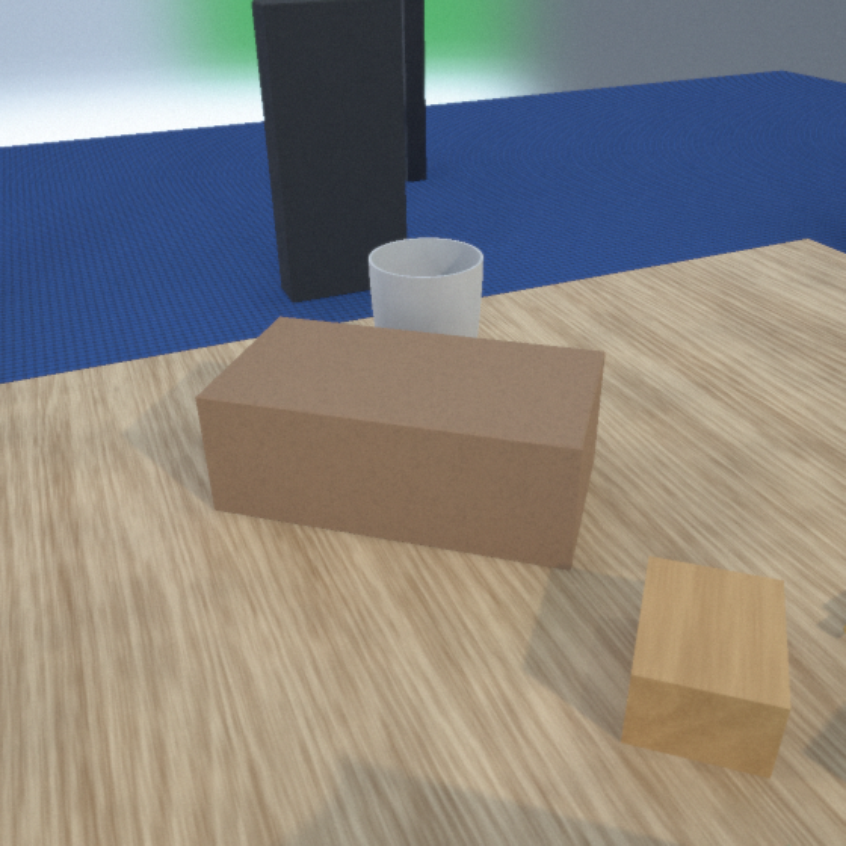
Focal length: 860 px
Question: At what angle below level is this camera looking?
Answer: About 31°.

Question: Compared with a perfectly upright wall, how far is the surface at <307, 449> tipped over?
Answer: About 0°.

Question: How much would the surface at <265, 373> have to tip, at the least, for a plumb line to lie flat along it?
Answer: About 90°.

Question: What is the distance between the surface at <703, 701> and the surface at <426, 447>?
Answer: About 13.8 cm.

